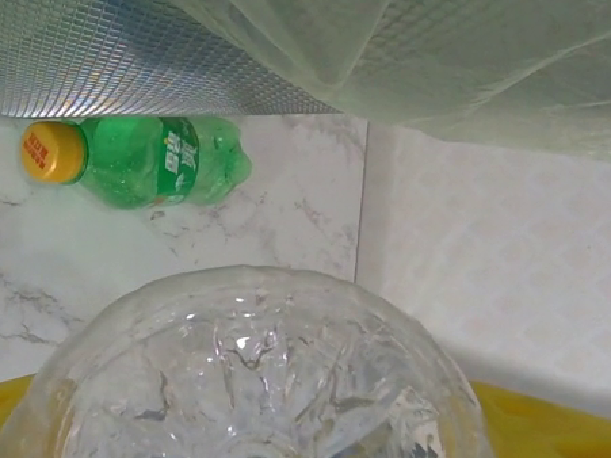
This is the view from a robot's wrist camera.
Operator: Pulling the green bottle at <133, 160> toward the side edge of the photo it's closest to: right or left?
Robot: left
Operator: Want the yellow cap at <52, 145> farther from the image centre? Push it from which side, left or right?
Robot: right
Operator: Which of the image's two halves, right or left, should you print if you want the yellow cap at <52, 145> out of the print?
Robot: right
